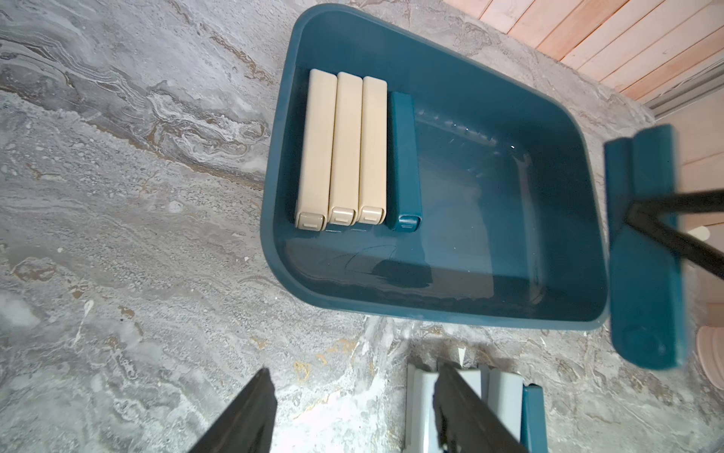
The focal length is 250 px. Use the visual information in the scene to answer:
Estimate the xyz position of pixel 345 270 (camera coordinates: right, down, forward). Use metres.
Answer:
(-0.010, 0.036, 0.243)

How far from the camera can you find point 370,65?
255 mm

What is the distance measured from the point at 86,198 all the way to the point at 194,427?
180mm

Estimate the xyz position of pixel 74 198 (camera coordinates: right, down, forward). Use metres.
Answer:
(-0.211, -0.023, 0.190)

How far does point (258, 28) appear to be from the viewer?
274 millimetres

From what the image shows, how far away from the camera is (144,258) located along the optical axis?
0.641 ft

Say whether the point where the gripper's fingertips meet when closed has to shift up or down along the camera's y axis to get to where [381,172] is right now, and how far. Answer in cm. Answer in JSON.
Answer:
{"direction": "up", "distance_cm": 10.1}

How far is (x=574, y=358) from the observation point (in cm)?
31.6

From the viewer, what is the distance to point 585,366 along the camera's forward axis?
0.320 m

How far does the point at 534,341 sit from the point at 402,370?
17.7 cm

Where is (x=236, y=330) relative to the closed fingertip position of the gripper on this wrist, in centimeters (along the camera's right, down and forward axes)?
(-9.6, 2.5, 10.9)

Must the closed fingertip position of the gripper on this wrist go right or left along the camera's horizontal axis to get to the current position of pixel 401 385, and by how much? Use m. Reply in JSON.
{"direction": "right", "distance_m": 0.043}

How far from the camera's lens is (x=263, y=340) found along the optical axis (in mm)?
209

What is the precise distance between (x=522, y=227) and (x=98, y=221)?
0.429 metres

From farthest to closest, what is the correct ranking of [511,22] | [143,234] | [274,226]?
[511,22]
[143,234]
[274,226]

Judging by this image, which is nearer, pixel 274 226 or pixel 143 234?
pixel 274 226

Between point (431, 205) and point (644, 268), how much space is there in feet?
0.555

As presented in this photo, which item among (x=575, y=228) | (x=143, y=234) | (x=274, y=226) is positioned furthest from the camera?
(x=575, y=228)

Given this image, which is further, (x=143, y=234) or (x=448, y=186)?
(x=448, y=186)

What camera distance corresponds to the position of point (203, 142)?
0.752 feet

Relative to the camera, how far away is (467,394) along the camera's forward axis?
0.076 m

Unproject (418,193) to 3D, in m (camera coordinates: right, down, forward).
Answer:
(0.060, -0.034, 0.244)

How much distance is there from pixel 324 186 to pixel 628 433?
18.62 inches

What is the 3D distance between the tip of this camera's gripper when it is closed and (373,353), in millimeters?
153

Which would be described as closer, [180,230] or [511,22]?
[180,230]

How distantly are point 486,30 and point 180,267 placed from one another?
1.694 ft

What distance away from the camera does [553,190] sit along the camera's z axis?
31.0 cm
